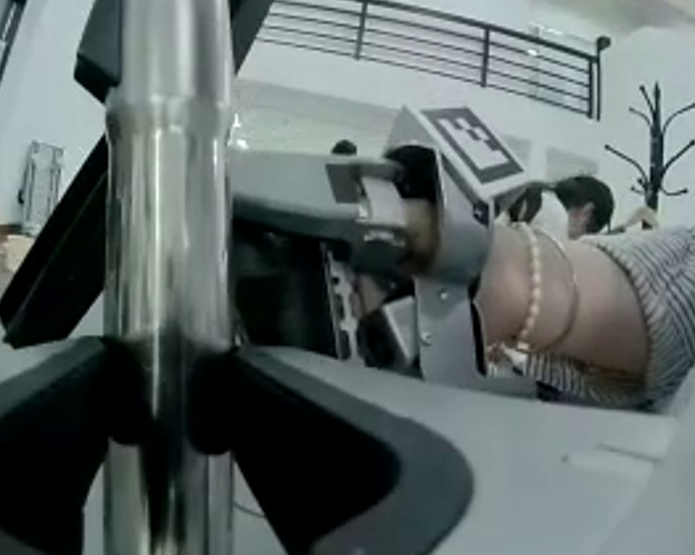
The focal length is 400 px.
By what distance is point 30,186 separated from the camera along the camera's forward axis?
3.156 meters

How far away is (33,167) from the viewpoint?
10.188 ft

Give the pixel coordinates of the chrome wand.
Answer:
(167, 88)

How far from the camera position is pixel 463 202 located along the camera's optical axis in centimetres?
19.4

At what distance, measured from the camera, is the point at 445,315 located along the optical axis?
0.192 m

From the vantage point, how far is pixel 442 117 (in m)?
0.218

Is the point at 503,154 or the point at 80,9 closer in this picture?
the point at 503,154

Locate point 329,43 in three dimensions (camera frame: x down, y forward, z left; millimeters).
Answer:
(-2601, 4172, 42)

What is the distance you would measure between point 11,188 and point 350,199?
439.7 cm

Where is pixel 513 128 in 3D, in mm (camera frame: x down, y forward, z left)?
(-1504, 4488, -1923)

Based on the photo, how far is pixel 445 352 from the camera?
187 mm

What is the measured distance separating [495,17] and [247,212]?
5442 millimetres

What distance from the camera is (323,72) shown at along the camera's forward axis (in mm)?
4100

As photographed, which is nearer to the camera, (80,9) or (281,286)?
(281,286)

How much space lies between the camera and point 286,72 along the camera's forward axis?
4033 mm

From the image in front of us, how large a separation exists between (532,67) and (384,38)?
176.1 centimetres

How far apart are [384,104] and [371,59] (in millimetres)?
537
